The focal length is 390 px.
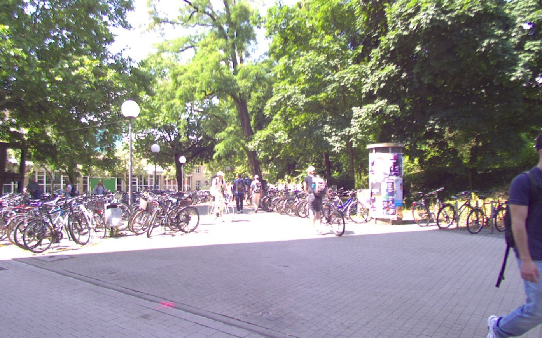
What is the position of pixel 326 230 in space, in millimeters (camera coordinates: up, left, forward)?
(-1529, -1402, 10105)

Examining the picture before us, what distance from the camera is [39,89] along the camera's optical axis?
70.0 ft

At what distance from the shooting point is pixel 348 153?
21.7 metres

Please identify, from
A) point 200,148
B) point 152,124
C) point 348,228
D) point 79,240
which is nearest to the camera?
point 79,240

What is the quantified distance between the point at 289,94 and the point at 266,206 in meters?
7.30

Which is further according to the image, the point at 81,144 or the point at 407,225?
the point at 81,144

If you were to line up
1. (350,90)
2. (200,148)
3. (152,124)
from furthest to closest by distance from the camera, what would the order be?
(200,148) > (152,124) > (350,90)

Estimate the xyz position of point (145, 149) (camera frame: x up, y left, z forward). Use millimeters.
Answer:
(2104, 13563, 40746)

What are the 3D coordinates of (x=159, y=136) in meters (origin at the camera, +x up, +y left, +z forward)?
(3.41, 12.17, 41.40)

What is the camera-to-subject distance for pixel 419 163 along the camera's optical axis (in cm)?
1904

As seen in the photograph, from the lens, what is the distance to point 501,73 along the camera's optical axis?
12404 mm

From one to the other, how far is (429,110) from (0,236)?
47.5ft

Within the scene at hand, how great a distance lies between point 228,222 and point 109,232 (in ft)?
13.3

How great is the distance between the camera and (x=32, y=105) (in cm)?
2164

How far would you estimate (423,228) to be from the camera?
1120cm

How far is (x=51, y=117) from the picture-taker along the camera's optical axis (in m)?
22.3

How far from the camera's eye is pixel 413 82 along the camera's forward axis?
48.0 feet

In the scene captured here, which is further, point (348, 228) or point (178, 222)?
point (348, 228)

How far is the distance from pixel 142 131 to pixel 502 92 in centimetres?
3326

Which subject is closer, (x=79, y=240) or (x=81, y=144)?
(x=79, y=240)

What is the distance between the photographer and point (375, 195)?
41.9 ft

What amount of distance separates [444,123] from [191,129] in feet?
104

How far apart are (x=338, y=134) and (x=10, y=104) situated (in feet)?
58.7
